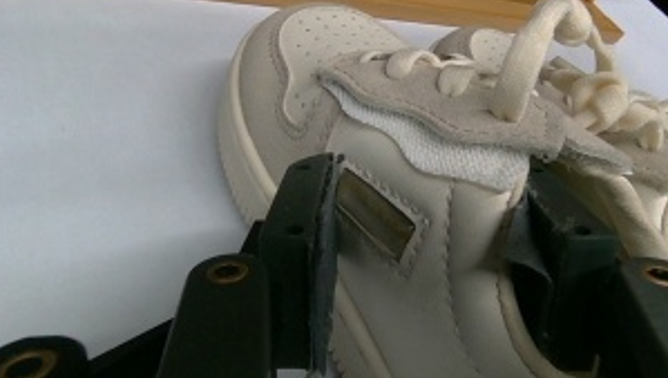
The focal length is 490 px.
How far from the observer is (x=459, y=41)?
17.7 centimetres

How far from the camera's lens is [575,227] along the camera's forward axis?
2.82 inches

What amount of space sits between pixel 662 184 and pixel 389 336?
7.1 cm

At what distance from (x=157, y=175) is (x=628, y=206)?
12.0 cm

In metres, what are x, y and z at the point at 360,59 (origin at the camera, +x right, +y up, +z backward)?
(0.006, 0.031, -0.113)

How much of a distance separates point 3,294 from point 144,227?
32 millimetres

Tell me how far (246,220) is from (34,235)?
0.05 meters

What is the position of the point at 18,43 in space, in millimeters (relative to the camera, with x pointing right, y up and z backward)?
(-95, 44, -153)

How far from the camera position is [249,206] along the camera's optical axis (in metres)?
0.13

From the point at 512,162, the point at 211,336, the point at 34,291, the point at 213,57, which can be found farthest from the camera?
the point at 213,57

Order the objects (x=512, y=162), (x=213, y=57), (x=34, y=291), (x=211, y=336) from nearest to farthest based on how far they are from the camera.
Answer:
(x=211, y=336) < (x=512, y=162) < (x=34, y=291) < (x=213, y=57)

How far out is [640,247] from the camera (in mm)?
90

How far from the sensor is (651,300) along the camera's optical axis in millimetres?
60

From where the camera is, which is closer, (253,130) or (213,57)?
(253,130)

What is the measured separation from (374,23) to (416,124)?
79 millimetres

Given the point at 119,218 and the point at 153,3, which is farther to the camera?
the point at 153,3

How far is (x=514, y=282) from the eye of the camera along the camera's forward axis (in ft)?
0.27

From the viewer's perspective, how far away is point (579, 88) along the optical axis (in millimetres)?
113

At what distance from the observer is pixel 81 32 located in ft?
0.54

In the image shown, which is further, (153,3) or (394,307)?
(153,3)

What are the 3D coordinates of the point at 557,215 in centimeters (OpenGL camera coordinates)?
(3.6, -0.4, -7.5)

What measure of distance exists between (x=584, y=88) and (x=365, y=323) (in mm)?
76

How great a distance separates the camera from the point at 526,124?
0.09 metres
